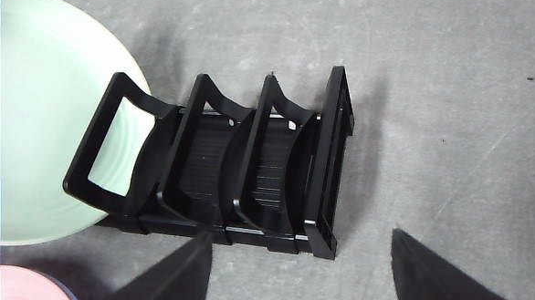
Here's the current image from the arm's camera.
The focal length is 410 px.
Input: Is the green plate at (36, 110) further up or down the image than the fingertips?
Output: Up
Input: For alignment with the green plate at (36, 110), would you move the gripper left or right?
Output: Left
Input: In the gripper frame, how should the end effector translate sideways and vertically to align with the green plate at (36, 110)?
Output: Left: 0.225 m and down: 0.028 m
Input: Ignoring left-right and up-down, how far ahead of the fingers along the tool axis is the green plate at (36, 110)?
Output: 0.237 m
